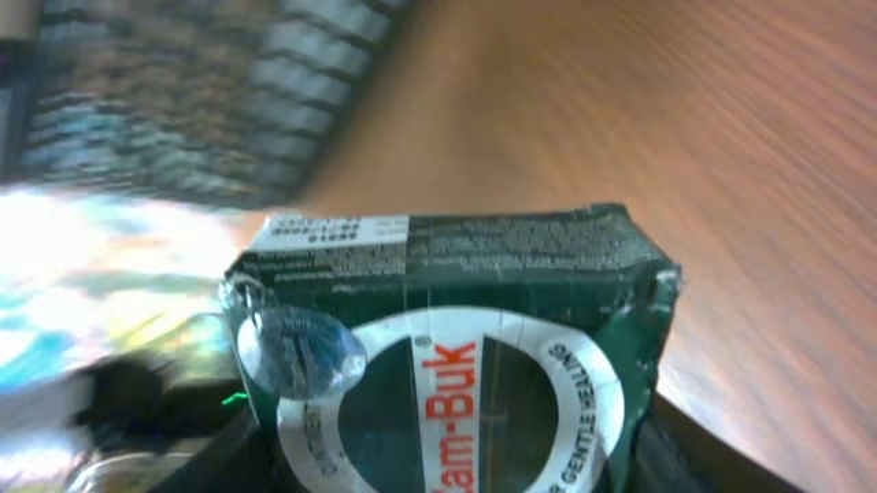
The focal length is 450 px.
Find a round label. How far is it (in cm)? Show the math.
Pixel: (483, 410)
Edge pixels: (281, 399), (622, 399)
Span in pixels = 622 - 281 = 341 px
True span ≈ 5.1 cm
Distance = focal length · true span / span in pixels = 450 · 5.1 / 341 = 6.7 cm
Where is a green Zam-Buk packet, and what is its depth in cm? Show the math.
Pixel: (452, 337)
Edge pixels: (236, 352), (663, 347)
Span in pixels = √((663 - 236)² + (352 - 347)²) = 427 px
True span ≈ 6.2 cm
Distance = focal length · true span / span in pixels = 450 · 6.2 / 427 = 6.5 cm
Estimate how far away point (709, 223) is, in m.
0.199
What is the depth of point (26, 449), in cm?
37.5
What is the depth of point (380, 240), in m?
0.070
